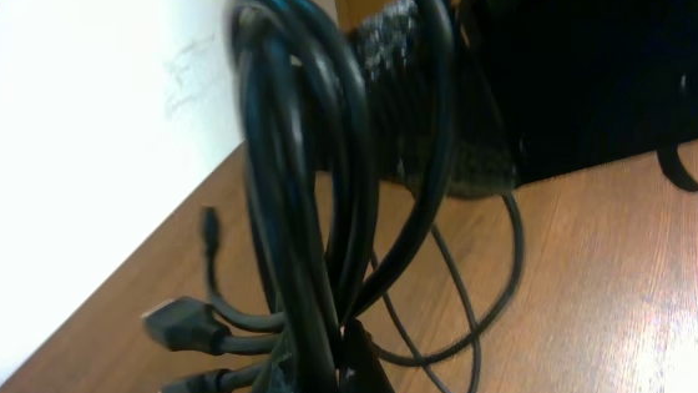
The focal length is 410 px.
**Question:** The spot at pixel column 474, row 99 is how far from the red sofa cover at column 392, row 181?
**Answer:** No red sofa cover in this image

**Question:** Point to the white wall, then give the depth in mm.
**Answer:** column 57, row 121, 435mm

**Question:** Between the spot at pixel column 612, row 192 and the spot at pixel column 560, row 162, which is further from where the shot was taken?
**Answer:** The spot at pixel column 612, row 192

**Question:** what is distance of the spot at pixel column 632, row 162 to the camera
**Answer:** 553mm

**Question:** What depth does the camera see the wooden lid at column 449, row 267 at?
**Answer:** Not in this picture

